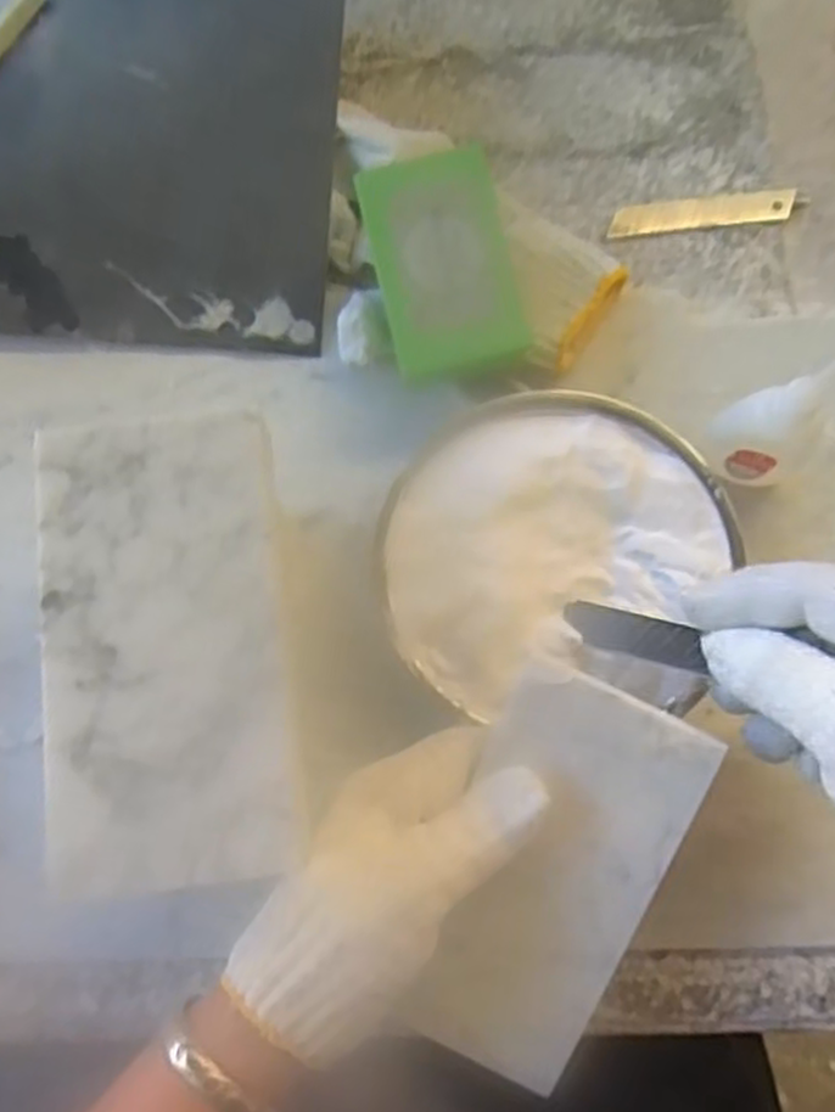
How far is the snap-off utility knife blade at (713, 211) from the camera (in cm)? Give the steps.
Edges: (610, 223), (795, 202)
Real size ≈ 9.7 cm
Apparent size = √((795 − 610)² + (223 − 202)²) = 186 px
Focal length ≈ 900 px
Distance from the camera = focal length × real size / apparent size = 900 × 9.7 / 186 = 46.9 cm
